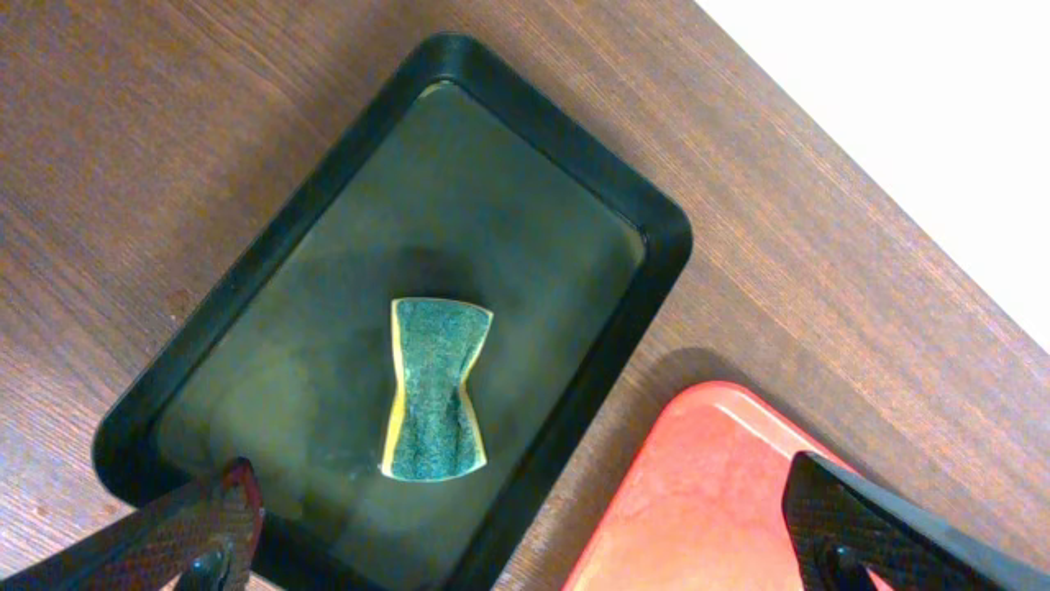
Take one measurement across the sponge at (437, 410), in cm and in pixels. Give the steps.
Real size ~ 9.1 cm
Edge pixels: (432, 480), (445, 300)
Size in the image = sqrt((445 - 432)**2 + (480 - 300)**2) = 180 px
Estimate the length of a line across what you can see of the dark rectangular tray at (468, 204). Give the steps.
Real size ~ 19.7 cm
Edge pixels: (258, 237), (553, 480)
Size in the image = sqrt((553 - 258)**2 + (480 - 237)**2) = 382 px
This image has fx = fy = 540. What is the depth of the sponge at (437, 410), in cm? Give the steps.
Distance from the camera = focal length * real size / size in the image = 540 * 9.1 / 180 = 27.3 cm
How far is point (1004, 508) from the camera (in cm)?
42.0
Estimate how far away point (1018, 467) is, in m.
0.429
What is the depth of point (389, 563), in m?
0.284
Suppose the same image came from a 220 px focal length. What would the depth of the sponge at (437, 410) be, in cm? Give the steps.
Distance from the camera = focal length * real size / size in the image = 220 * 9.1 / 180 = 11.1 cm
